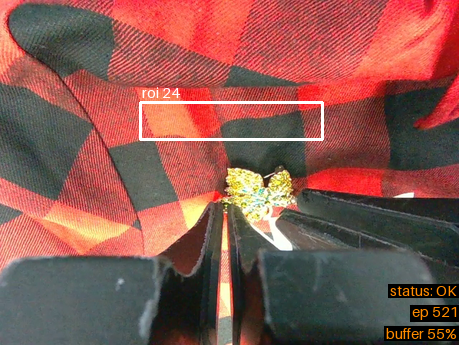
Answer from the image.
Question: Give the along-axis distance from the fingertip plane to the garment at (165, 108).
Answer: ~1.8 centimeters.

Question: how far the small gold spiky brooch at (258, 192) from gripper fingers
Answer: ~2.0 centimeters.

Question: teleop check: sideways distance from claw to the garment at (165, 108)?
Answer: 2.4 centimeters to the left.

